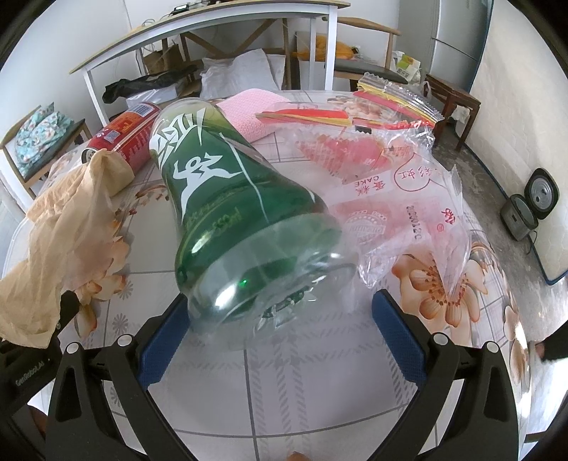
how far away is the green plastic bottle at pixel <231, 198> from the pink cloth at pixel <248, 113>
around 17.9 centimetres
Which sits closer to the camera, the flowered table at pixel <312, 396> or the pink cloth at pixel <248, 113>, in this frame?
the flowered table
I need to know which of the red can at pixel <124, 134> and the green plastic bottle at pixel <231, 198> is farther from the camera.
the red can
camera to pixel <131, 87> distance pls
around 69.8 centimetres
Between pixel <155, 184> and pixel <268, 395>, what's closest to the camera?
pixel <268, 395>
